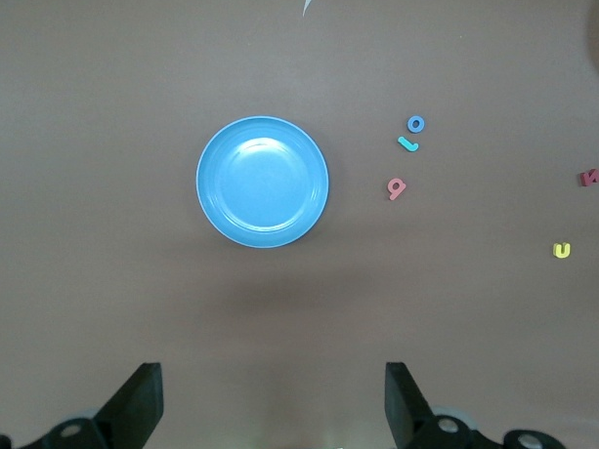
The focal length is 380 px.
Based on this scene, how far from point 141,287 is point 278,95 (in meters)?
0.38

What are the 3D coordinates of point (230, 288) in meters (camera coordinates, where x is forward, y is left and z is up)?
(0.623, 0.114, -0.105)

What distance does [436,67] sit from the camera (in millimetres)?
562

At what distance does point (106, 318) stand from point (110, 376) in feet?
0.35

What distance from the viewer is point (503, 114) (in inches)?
22.79

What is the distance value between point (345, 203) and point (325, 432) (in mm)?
420

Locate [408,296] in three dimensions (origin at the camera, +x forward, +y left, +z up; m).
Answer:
(0.633, -0.183, -0.120)

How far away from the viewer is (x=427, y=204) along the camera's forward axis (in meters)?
0.60

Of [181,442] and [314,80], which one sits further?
[181,442]

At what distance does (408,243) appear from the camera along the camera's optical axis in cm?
61.5

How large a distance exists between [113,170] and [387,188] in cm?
42.6

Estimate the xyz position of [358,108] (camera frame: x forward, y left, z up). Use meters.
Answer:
(0.572, -0.089, 0.175)

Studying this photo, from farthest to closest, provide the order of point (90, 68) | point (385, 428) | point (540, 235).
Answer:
1. point (385, 428)
2. point (540, 235)
3. point (90, 68)

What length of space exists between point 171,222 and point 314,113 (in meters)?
0.28

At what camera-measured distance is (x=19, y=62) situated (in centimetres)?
54.9

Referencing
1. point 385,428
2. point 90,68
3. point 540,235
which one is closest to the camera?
point 90,68

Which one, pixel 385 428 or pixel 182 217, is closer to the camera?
pixel 182 217

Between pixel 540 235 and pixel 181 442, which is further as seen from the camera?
pixel 181 442

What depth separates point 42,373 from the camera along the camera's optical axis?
647 millimetres

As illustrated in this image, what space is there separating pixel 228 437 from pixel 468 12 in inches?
31.56

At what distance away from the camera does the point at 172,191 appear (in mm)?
591

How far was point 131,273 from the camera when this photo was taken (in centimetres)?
61.5

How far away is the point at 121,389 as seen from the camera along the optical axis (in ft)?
0.41
